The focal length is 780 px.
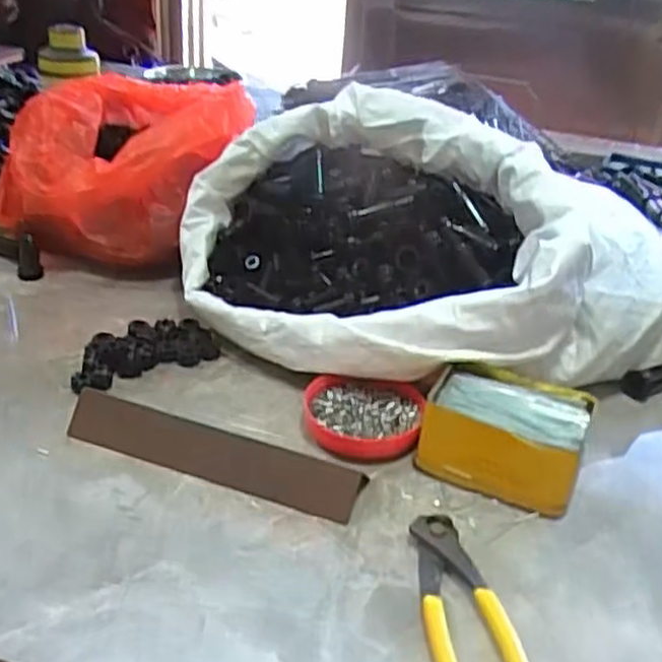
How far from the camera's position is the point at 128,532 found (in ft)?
1.618

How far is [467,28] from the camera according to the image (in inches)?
77.01

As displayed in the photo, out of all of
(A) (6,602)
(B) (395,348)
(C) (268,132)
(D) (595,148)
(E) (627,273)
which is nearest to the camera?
(A) (6,602)

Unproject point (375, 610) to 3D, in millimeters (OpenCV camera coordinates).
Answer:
(26, 162, 454)

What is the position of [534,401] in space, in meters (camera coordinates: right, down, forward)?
(0.146, 0.051, 0.563)

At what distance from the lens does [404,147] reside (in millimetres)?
747

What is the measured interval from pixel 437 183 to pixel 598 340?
0.696ft

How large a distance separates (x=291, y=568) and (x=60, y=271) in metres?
0.468

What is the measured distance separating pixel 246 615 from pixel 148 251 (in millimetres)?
438

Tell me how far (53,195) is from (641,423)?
58.3 cm

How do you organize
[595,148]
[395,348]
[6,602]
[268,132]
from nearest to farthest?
[6,602], [395,348], [268,132], [595,148]

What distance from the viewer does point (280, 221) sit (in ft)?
2.488

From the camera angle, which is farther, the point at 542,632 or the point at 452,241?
the point at 452,241

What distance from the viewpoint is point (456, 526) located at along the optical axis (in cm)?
51.1

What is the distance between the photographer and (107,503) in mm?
512

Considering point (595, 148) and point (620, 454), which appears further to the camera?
point (595, 148)

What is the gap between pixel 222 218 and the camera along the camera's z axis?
0.758m

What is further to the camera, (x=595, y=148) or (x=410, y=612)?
(x=595, y=148)

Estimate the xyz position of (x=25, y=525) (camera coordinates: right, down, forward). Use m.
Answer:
(-0.189, 0.121, 0.487)

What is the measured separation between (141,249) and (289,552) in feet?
1.323

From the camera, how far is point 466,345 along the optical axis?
573mm

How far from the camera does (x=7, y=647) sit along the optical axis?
1.355ft

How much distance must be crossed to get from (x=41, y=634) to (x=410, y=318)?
326mm
